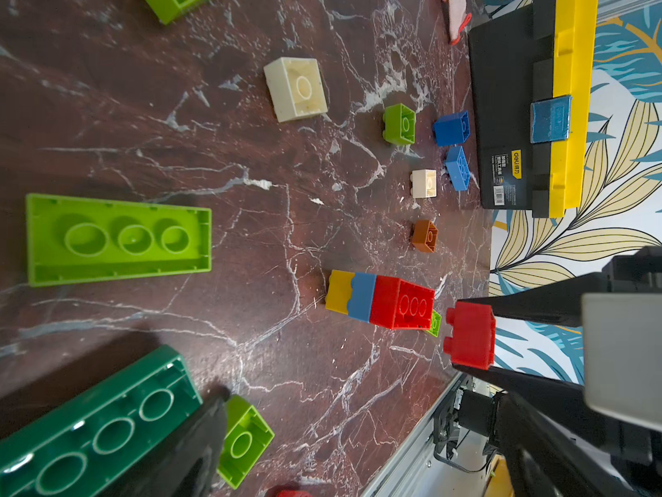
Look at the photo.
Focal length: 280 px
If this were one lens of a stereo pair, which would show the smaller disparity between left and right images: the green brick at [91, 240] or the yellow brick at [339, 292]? the yellow brick
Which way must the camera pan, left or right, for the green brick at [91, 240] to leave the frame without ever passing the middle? right
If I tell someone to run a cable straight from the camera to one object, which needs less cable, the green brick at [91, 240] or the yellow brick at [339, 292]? the green brick
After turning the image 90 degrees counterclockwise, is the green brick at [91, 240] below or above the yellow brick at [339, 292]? below
